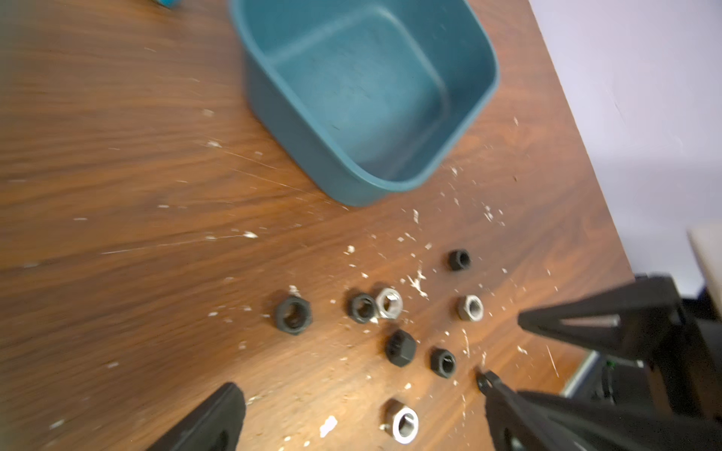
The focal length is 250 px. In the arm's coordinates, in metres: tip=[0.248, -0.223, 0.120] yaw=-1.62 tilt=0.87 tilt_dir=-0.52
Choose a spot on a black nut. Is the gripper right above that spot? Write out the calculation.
Black nut: pixel (294, 318)
Where the gripper would land: (293, 358)
Error right in the image ≈ -0.001 m
Error up in the image ≈ 0.025 m
Image right, in the arm's axes = (cos(yaw), sin(yaw)) = (cos(-1.62), sin(-1.62)) = (-0.049, -0.999)
Image up, in the arm's axes = (-sin(yaw), cos(yaw)) = (0.999, -0.049)
Move = error right × image right + error up × image up = -0.001 × (-0.049, -0.999) + 0.025 × (0.999, -0.049) = (0.025, 0.000) m
Target = tip + move = (0.248, -0.223) + (0.025, 0.000) = (0.273, -0.223) m
Distance to move = √(0.025² + 0.000²) = 0.025 m
Lined up (within 0.02 m)? 0.025 ≥ 0.02, so no
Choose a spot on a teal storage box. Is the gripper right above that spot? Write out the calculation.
Teal storage box: pixel (372, 80)
Where the gripper would land: (293, 358)
Error right in the image ≈ 0.061 m
Error up in the image ≈ 0.250 m
Image right, in the arm's axes = (cos(yaw), sin(yaw)) = (cos(-1.62), sin(-1.62)) = (-0.049, -0.999)
Image up, in the arm's axes = (-sin(yaw), cos(yaw)) = (0.999, -0.049)
Move = error right × image right + error up × image up = 0.061 × (-0.049, -0.999) + 0.250 × (0.999, -0.049) = (0.247, -0.073) m
Target = tip + move = (0.248, -0.223) + (0.247, -0.073) = (0.495, -0.296) m
Distance to move = √(0.247² + (-0.073)²) = 0.258 m
Lined up (within 0.02 m)? 0.258 ≥ 0.02, so no
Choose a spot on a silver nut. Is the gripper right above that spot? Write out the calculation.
Silver nut: pixel (389, 303)
Where the gripper would land: (293, 358)
Error right in the image ≈ 0.080 m
Error up in the image ≈ 0.038 m
Image right, in the arm's axes = (cos(yaw), sin(yaw)) = (cos(-1.62), sin(-1.62)) = (-0.049, -0.999)
Image up, in the arm's axes = (-sin(yaw), cos(yaw)) = (0.999, -0.049)
Move = error right × image right + error up × image up = 0.080 × (-0.049, -0.999) + 0.038 × (0.999, -0.049) = (0.034, -0.082) m
Target = tip + move = (0.248, -0.223) + (0.034, -0.082) = (0.282, -0.305) m
Distance to move = √(0.034² + (-0.082)²) = 0.089 m
Lined up (within 0.02 m)? 0.089 ≥ 0.02, so no
